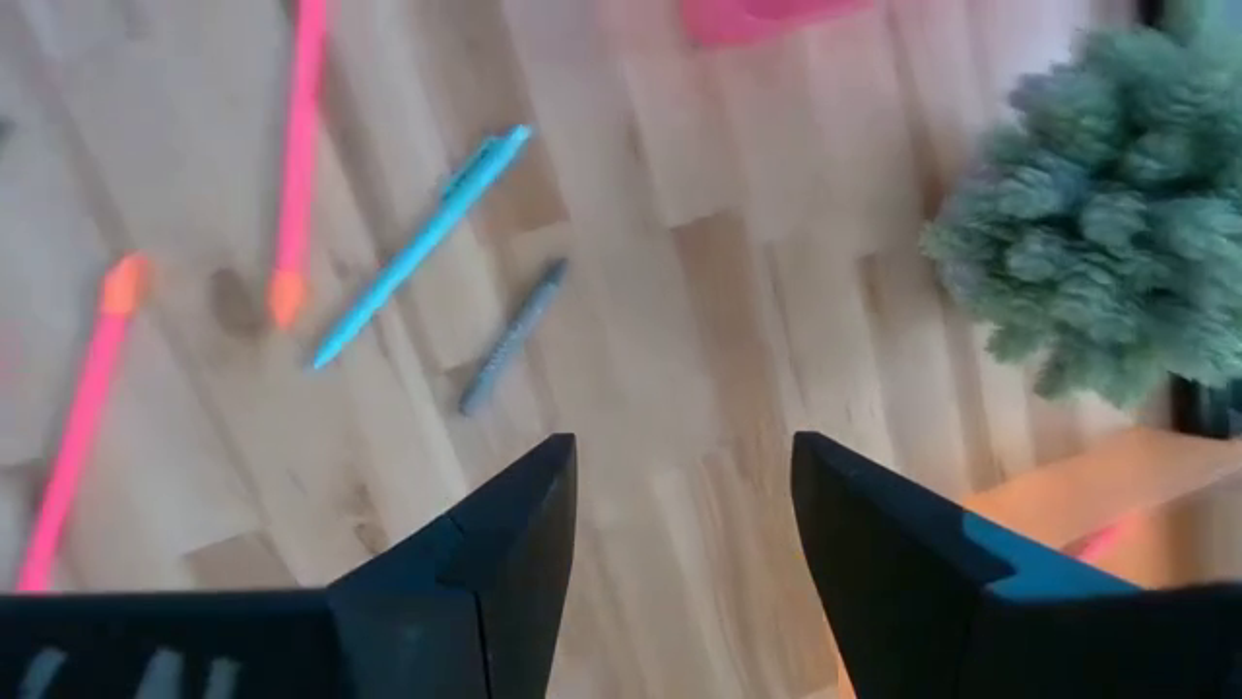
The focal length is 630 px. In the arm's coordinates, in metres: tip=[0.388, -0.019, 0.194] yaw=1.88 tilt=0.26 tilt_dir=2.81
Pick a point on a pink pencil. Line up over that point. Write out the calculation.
Pink pencil: at (123, 282)
Going straight down, the gripper lands at: (590, 323)
Error right in the image: about -0.198 m
Error up in the image: about 0.021 m
Image right, in the arm's axes = (cos(yaw), sin(yaw)) = (cos(1.88), sin(1.88)) = (-0.304, 0.953)
Image up, in the arm's axes = (-sin(yaw), cos(yaw)) = (-0.953, -0.304)
Move = error right * image right + error up * image up = -0.198 * (-0.304, 0.953) + 0.021 * (-0.953, -0.304) = (0.040, -0.195) m
New position = tip + move = (0.388, -0.019) + (0.040, -0.195) = (0.428, -0.214) m
Distance to move = sqrt(0.040^2 + (-0.195)^2) = 0.199 m
Lined up before the move (within 0.02 m)? 0.199 >= 0.02, so no
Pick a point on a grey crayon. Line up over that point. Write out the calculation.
Grey crayon: at (546, 292)
Going straight down, the gripper lands at: (590, 323)
Error right in the image: about -0.021 m
Error up in the image: about 0.015 m
Image right, in the arm's axes = (cos(yaw), sin(yaw)) = (cos(1.88), sin(1.88)) = (-0.304, 0.953)
Image up, in the arm's axes = (-sin(yaw), cos(yaw)) = (-0.953, -0.304)
Move = error right * image right + error up * image up = -0.021 * (-0.304, 0.953) + 0.015 * (-0.953, -0.304) = (-0.008, -0.025) m
New position = tip + move = (0.388, -0.019) + (-0.008, -0.025) = (0.380, -0.044) m
Distance to move = sqrt((-0.008)^2 + (-0.025)^2) = 0.026 m
Lined up before the move (within 0.02 m)? 0.026 >= 0.02, so no
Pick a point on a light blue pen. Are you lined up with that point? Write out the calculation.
Light blue pen: at (501, 148)
Going straight down, the gripper lands at: (590, 323)
Error right in the image: about -0.041 m
Error up in the image: about 0.080 m
Image right, in the arm's axes = (cos(yaw), sin(yaw)) = (cos(1.88), sin(1.88)) = (-0.304, 0.953)
Image up, in the arm's axes = (-sin(yaw), cos(yaw)) = (-0.953, -0.304)
Move = error right * image right + error up * image up = -0.041 * (-0.304, 0.953) + 0.080 * (-0.953, -0.304) = (-0.064, -0.063) m
New position = tip + move = (0.388, -0.019) + (-0.064, -0.063) = (0.324, -0.082) m
Distance to move = sqrt((-0.064)^2 + (-0.063)^2) = 0.090 m
Lined up (within 0.02 m)? 0.090 >= 0.02, so no
